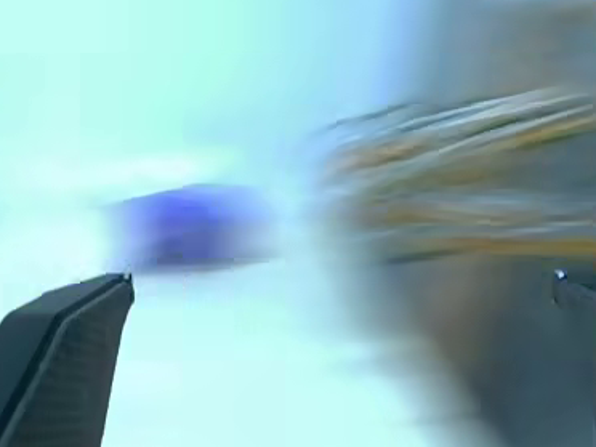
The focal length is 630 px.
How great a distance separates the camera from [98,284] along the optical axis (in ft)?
0.307

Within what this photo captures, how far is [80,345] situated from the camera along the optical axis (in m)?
0.080

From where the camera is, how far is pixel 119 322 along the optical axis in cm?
9.9

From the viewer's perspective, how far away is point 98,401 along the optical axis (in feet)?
0.289
